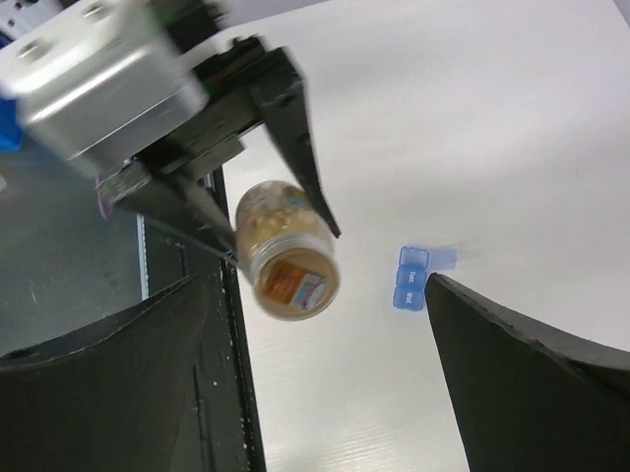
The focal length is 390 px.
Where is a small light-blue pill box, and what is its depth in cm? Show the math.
Position in the image: (410, 276)
Edges: (419, 310), (429, 249)
Apparent span = sqrt((429 - 419)**2 + (310 - 249)**2) = 62 px
True span ~ 8.6 cm
Distance from the camera = focal length * true span / apparent span = 390 * 8.6 / 62 = 54.1 cm
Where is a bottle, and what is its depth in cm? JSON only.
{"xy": [287, 251], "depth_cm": 16.9}
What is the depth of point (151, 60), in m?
0.101
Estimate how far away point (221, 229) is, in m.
0.215
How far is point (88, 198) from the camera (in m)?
0.656
